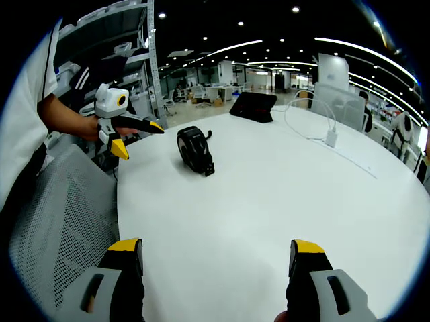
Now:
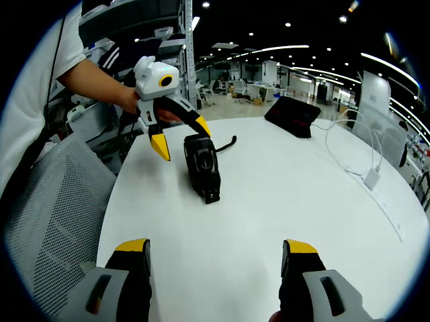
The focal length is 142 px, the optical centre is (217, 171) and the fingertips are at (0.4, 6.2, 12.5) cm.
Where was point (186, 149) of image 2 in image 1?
[181, 139]
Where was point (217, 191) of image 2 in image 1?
[211, 166]
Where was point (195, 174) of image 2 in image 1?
[193, 156]
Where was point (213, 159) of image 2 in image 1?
[205, 141]
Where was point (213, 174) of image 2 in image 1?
[206, 153]
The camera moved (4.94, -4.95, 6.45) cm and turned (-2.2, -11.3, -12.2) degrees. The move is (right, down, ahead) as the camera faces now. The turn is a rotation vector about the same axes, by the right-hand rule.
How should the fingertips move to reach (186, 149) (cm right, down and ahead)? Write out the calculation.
Same point in image 1: (181, 139)
Lens distortion: small
Corrected for the turn = (181, 139) rotated by (2.2, 11.3, 12.2) degrees = (217, 130)
Parallax in x = 217 − 186 = 31 px
Pixels from centre = 217 − 217 = 0 px
Depth = (focal length × move right − pixels from centre × move ahead) / parallax = (142 × 4.94 − 0 × 6.45) / 31 = (701.48 − 0) / 31 = 701.48 / 31 = 22.6 cm
Right of the camera = (x − centre x) × depth / focal length = (186 − 217) × 22.6 / 142 = -4.9 cm
Down from the camera = (y − centre y) × depth / focal length = (149 − 171) × 22.6 / 142 = -3.5 cm
Offset = (right, down, depth) − fingertips = (-4.9, -3.5, 22.6) − (0.4, 6.2, 12.5) = (-5.3, -9.7, 10.1) cm
Would the fingertips close on that exact spot? no
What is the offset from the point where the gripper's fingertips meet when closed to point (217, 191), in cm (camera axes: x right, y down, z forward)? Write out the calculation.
Same point in image 1: (211, 166)
Lens distortion: small
Corrected for the turn = (211, 166) rotated by (2.2, 11.3, 12.2) degrees = (241, 162)
Parallax in y = 162 − 191 = -29 px
Pixels from centre = 162 − 171 = -9 px
Depth = (focal length × move down − pixels from centre × move ahead) / parallax = (142 × (-4.95) − (-9) × 6.45) / (-29) = (-702.9 − (-58.05)) / (-29) = -644.85 / (-29) = 22.2 cm
Right of the camera = (x − centre x) × depth / focal length = (217 − 217) × 22.2 / 142 = 0.0 cm
Down from the camera = (y − centre y) × depth / focal length = (191 − 171) × 22.2 / 142 = 3.1 cm
Offset = (right, down, depth) − fingertips = (0.0, 3.1, 22.2) − (0.4, 6.2, 12.5) = (-0.4, -3.1, 9.7) cm
Would the fingertips close on that exact spot? no
